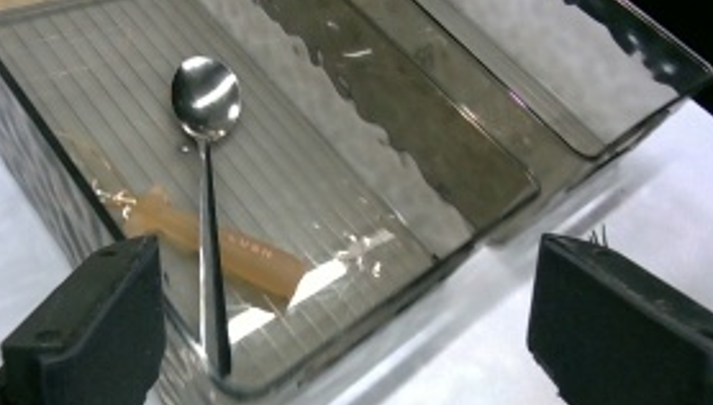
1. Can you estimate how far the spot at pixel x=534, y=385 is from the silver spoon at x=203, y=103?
20.8 cm
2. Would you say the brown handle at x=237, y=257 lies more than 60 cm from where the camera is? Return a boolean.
false
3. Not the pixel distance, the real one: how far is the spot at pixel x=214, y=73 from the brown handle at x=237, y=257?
10.5 cm
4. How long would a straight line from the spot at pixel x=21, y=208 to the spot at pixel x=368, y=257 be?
15.8 cm
